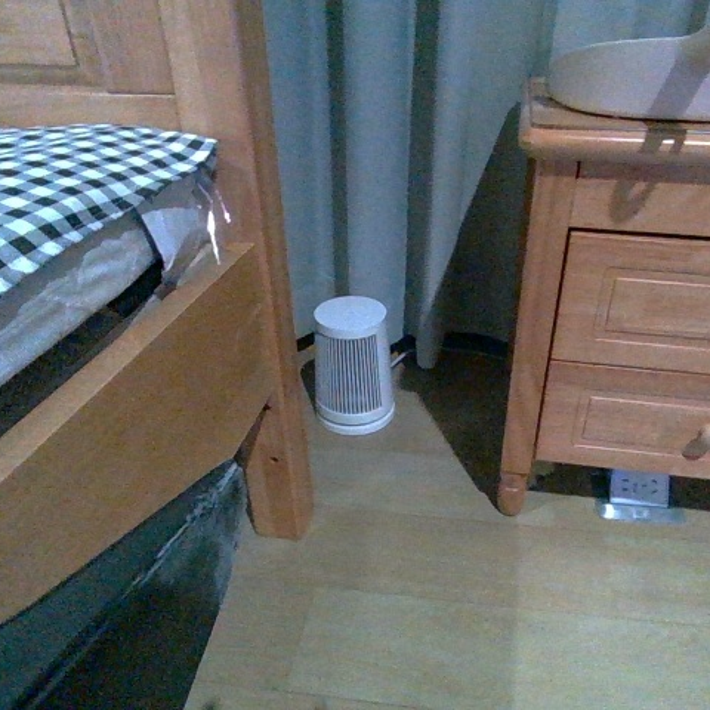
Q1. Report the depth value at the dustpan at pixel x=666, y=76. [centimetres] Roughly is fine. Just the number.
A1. 51

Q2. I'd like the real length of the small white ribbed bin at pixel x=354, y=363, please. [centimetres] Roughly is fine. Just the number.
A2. 21

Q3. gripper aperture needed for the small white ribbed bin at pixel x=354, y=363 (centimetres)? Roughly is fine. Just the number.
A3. 11

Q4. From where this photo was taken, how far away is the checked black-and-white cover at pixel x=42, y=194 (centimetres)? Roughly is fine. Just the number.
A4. 32

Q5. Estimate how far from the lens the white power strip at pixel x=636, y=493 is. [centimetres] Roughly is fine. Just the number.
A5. 79

